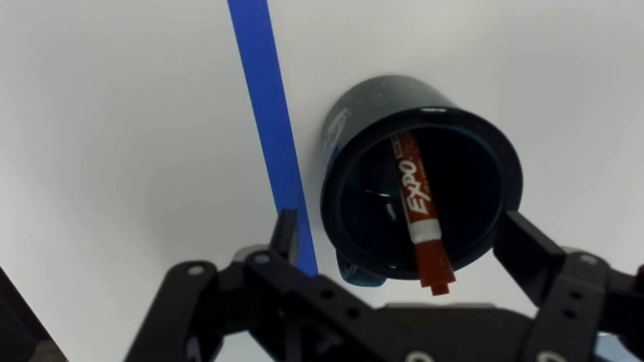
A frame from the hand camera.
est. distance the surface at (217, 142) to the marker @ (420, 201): 14.9 cm
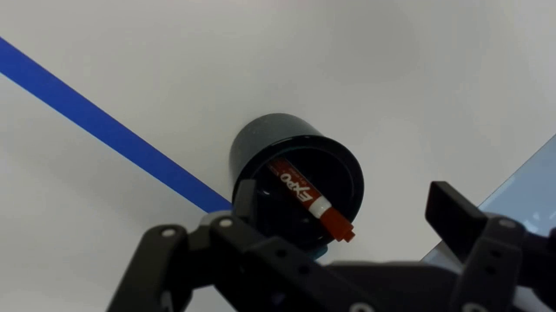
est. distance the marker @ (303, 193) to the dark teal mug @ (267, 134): 5.7 cm
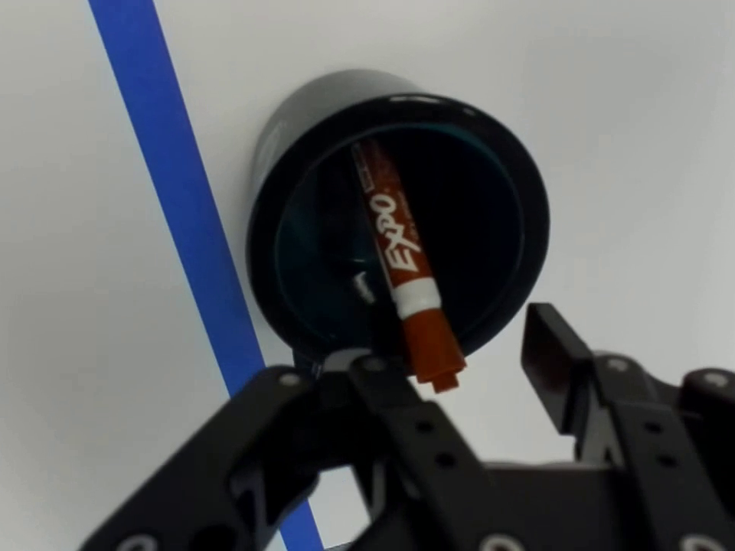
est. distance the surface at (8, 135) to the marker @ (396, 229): 16.7 cm
